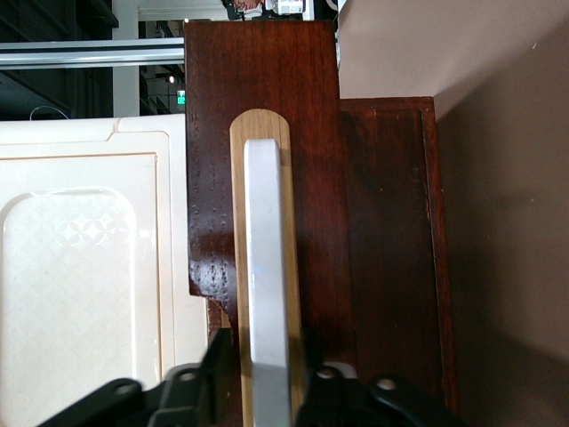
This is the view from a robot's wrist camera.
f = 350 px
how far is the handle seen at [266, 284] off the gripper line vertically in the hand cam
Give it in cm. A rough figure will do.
3 centimetres up
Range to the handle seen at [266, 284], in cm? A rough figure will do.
14 centimetres
